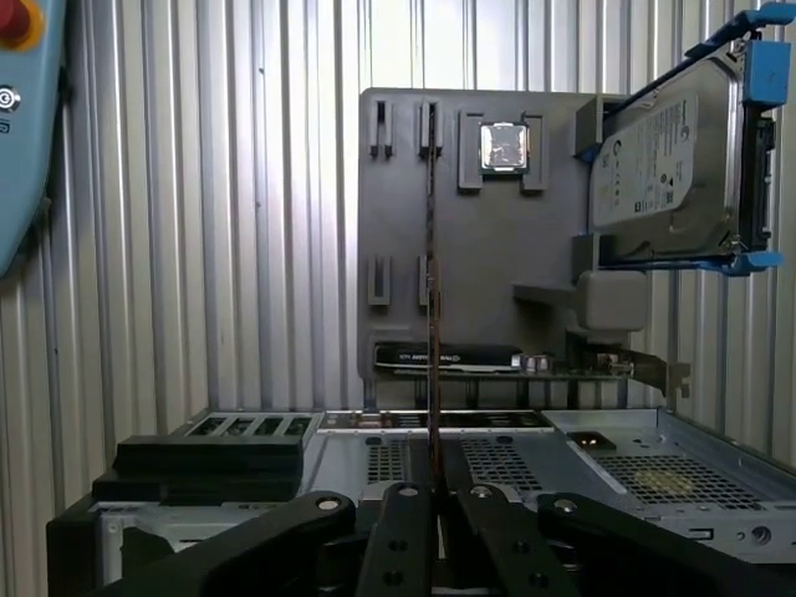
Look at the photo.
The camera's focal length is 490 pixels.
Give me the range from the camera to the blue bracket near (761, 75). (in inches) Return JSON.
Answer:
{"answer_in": 8.4}
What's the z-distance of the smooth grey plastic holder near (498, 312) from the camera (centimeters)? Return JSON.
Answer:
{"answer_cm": 36.6}
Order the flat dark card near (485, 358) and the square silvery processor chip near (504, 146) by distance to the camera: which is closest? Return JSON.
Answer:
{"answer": "flat dark card"}
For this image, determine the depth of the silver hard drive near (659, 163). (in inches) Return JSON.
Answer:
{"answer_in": 10.7}
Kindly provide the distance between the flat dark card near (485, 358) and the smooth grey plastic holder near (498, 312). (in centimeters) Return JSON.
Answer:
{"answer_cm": 7.7}
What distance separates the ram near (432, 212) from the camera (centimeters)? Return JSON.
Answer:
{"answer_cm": 35.2}
